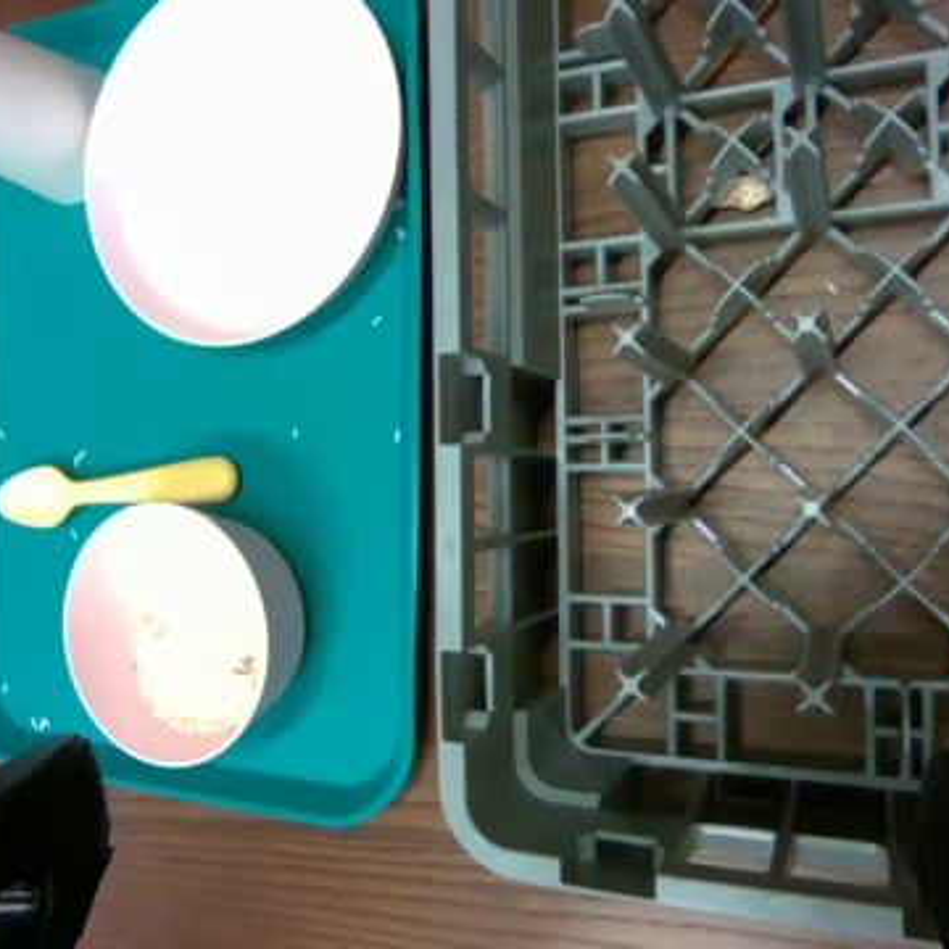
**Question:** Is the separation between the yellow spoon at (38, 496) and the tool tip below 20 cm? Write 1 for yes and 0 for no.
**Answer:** 0

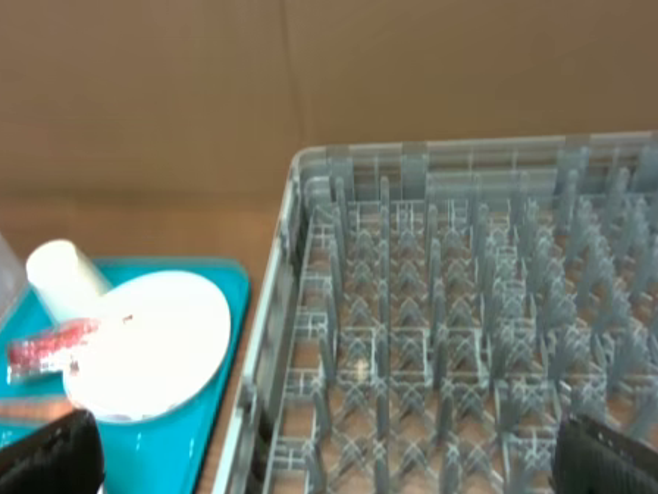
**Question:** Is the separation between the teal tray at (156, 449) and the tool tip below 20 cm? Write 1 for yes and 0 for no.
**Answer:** 0

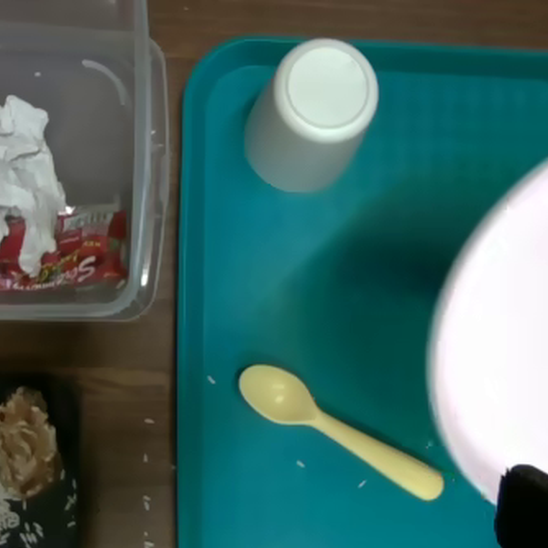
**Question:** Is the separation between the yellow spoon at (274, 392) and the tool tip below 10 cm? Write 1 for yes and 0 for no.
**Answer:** 0

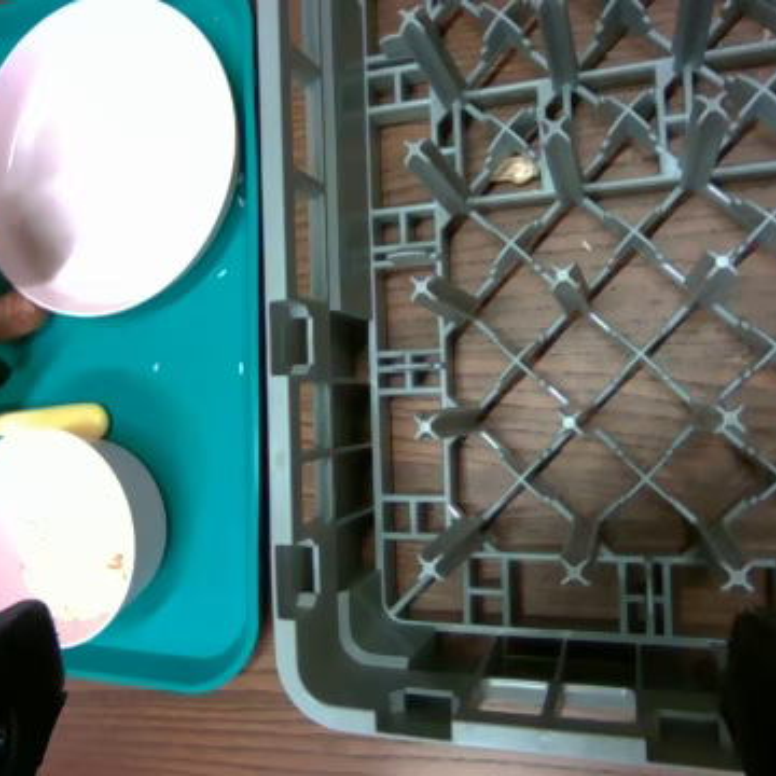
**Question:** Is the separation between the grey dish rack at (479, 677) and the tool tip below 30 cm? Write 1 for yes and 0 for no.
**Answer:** 1

